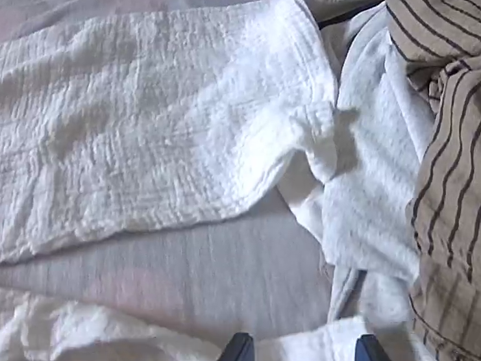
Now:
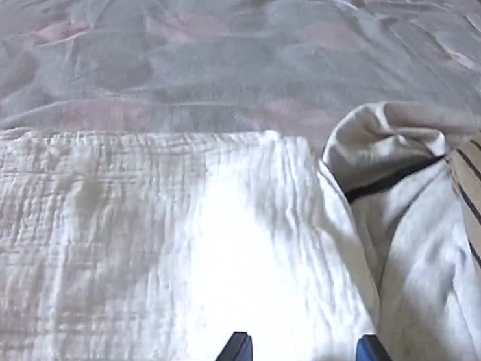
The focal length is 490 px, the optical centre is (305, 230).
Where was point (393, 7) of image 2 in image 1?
out of view
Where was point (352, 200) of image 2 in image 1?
[320, 28]
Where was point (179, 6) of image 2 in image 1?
out of view
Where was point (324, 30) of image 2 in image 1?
out of view
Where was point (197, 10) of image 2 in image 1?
out of view
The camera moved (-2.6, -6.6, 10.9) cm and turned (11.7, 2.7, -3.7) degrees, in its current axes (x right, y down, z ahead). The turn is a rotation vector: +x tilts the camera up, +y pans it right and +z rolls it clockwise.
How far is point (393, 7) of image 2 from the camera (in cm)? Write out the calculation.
In image 1: out of view, so can't triangulate
Estimated depth ~ 63.5 cm
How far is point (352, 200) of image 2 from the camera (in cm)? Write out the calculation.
In image 1: (320, 28)
Lens distortion: too large to triangulate
Estimated depth ~ 28.4 cm
